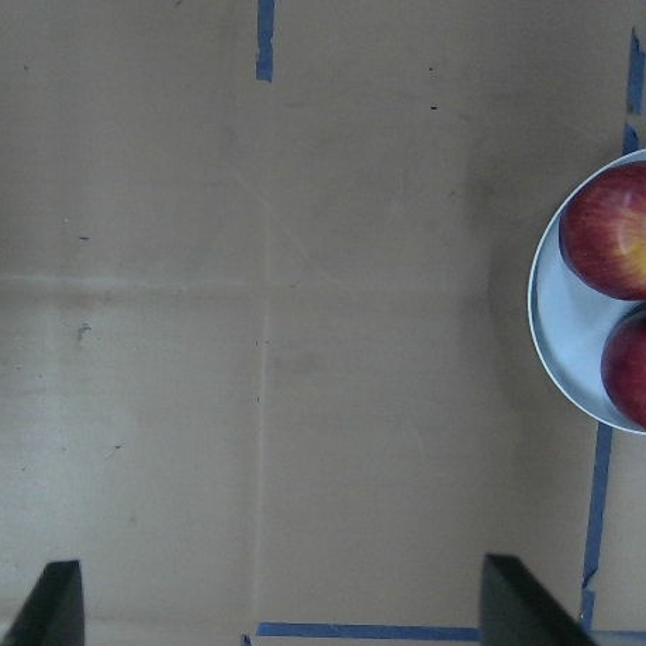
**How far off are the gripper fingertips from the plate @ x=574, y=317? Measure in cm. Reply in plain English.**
Measured at the fingertips, my distance to the plate @ x=574, y=317 is 34.2 centimetres.

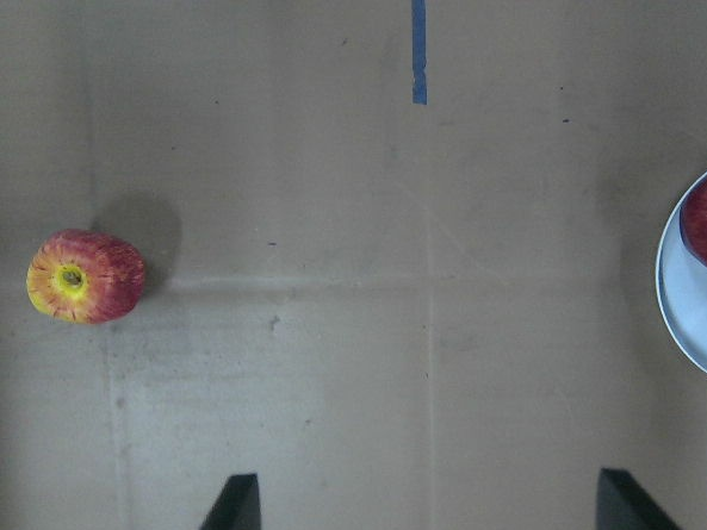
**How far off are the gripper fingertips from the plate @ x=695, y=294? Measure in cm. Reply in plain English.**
Measured at the fingertips, my distance to the plate @ x=695, y=294 is 34.0 centimetres.

